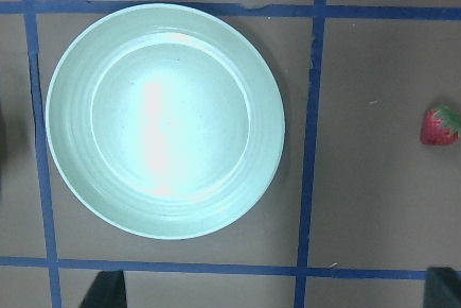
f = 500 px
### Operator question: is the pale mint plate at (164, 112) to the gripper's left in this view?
Yes.

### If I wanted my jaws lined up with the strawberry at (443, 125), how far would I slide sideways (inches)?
5.8 in right, more or less.

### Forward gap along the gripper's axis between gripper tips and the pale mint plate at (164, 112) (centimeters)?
Still 27.2 cm.

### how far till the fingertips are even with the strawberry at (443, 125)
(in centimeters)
Estimated 24.8 cm.

